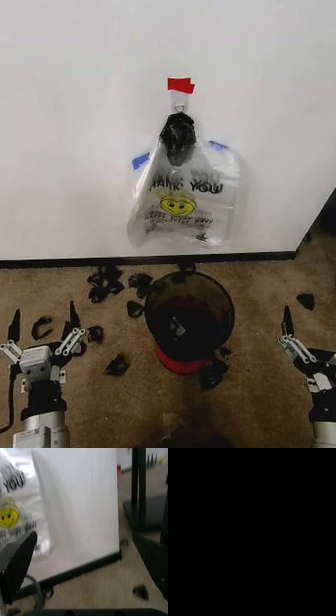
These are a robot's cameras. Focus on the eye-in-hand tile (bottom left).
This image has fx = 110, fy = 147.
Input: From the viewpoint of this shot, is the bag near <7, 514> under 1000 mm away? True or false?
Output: true
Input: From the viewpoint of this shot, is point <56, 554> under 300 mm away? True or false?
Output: false
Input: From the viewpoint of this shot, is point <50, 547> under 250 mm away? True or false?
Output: false
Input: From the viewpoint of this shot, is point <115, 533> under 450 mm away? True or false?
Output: false
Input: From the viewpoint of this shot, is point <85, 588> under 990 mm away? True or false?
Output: true
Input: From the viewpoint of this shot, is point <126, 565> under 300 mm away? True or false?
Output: false
